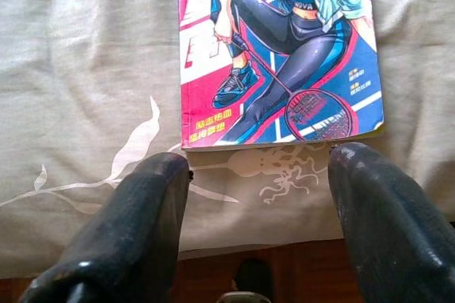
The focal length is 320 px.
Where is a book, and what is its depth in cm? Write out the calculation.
Pixel: (278, 70)
Edges: (181, 74), (378, 70)
Span in pixels = √((378 - 181)² + (74 - 70)²) = 197 px
Physical span ≈ 14.5 cm
Depth = focal length · physical span / span in pixels = 320 · 14.5 / 197 = 23.6 cm
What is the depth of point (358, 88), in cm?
22.6
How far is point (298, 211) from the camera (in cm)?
25.4
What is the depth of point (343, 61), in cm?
22.9
